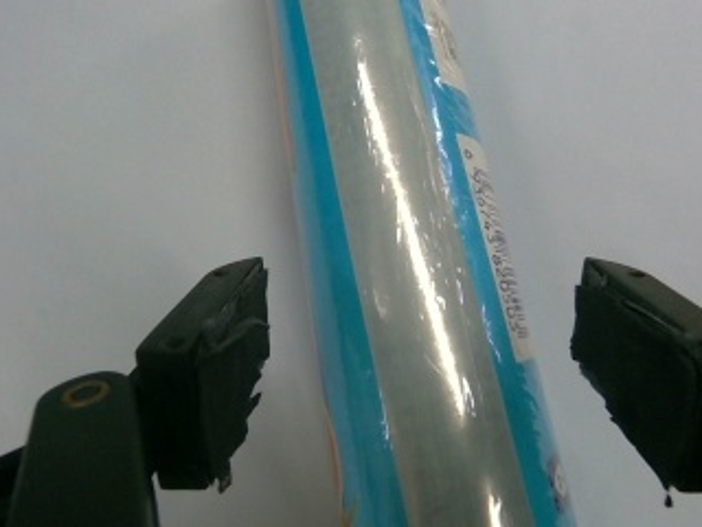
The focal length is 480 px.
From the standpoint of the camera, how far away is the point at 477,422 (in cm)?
9.7

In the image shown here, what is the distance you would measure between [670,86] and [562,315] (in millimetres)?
113

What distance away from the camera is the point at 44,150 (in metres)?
0.18

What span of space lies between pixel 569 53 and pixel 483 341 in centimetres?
15.5

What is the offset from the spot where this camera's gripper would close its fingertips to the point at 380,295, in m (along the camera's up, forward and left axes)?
(-0.001, -0.006, 0.009)

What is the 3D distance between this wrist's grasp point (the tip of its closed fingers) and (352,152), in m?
0.04

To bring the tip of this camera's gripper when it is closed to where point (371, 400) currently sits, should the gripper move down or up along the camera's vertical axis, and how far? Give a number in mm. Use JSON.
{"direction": "down", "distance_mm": 23}

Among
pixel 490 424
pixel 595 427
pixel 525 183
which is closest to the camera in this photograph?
pixel 490 424

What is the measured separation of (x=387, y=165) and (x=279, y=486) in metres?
0.11

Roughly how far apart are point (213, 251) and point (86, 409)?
0.12 m

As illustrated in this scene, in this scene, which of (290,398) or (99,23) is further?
(99,23)

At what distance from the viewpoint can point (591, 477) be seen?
15.4 cm

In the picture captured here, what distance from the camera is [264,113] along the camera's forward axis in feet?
0.62

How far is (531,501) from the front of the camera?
0.09 metres

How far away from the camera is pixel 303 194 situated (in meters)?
0.12

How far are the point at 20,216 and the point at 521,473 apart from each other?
0.606 ft

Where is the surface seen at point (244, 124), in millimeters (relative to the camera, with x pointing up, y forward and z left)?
(54, 188, 41)

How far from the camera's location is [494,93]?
7.53 inches

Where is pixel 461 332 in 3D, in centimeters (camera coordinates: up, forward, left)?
(-1.5, 10.2, -2.4)

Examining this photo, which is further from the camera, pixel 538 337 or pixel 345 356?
pixel 538 337

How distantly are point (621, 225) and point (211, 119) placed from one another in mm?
164

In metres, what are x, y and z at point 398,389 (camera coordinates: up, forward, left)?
(-0.027, 0.100, -0.010)

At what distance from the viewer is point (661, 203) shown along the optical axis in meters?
0.18

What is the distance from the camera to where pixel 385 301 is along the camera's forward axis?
0.344 ft

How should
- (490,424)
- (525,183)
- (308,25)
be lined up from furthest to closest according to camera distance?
(525,183), (308,25), (490,424)

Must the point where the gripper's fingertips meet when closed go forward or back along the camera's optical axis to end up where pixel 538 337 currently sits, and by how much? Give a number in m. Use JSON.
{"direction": "forward", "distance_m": 0.055}

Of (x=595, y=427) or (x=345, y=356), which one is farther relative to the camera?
(x=595, y=427)
